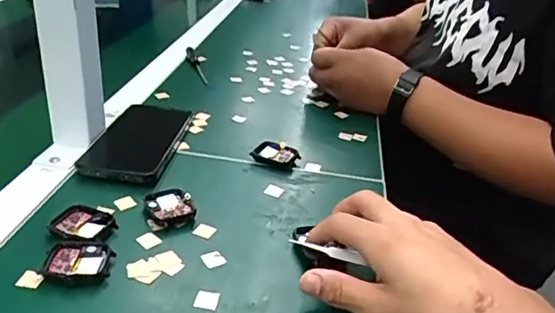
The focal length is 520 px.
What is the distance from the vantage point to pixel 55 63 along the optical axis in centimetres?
48.4

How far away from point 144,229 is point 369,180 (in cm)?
22.9

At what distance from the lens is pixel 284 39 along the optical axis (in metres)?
0.938

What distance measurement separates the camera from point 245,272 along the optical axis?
1.282ft

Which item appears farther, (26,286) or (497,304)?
(26,286)

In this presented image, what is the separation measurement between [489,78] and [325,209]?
0.314 meters

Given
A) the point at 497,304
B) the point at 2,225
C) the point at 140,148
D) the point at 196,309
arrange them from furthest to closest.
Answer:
the point at 140,148, the point at 2,225, the point at 196,309, the point at 497,304

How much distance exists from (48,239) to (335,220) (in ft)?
0.711

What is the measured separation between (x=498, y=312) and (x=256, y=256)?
17.8 centimetres

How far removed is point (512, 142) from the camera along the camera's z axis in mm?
601

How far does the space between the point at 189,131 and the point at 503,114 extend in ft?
1.214

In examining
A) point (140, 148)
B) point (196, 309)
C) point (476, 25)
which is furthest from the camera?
point (476, 25)

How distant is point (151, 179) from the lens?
0.476m

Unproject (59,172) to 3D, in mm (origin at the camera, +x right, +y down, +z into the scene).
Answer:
(-205, 15, 485)

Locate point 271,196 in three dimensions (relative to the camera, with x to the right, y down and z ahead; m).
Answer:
(-0.005, 0.037, 0.484)

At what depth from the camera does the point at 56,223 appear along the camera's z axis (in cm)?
40.3

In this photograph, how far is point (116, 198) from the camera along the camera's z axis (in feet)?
1.501

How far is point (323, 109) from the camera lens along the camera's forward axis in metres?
0.699

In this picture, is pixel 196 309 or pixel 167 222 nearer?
pixel 196 309

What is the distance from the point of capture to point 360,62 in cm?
65.8

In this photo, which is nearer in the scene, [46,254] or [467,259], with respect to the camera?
[467,259]

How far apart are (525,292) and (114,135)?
416 mm

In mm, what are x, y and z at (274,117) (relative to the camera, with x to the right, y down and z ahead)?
(-3, -49, 648)
